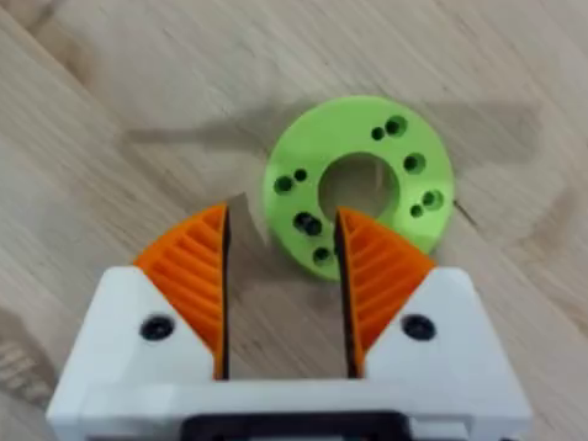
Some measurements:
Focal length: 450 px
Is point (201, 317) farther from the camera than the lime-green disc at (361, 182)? No.
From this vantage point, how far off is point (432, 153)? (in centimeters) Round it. 21 centimeters.
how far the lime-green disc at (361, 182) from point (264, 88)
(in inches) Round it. 3 inches.
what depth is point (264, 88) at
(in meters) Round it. 0.22 meters.
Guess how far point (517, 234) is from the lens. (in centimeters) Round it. 24 centimeters.
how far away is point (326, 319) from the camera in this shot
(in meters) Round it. 0.24 meters.
